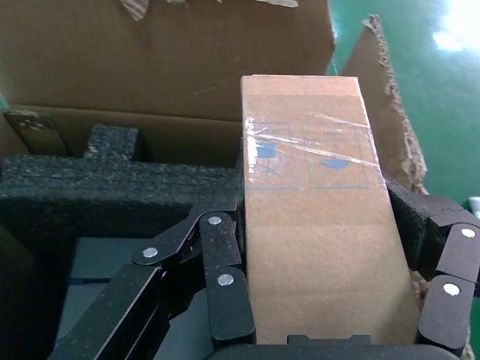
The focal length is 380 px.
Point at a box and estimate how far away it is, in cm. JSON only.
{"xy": [330, 289], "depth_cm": 11.2}
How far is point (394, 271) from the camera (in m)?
0.117
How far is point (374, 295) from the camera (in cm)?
11.2
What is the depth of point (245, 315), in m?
0.080
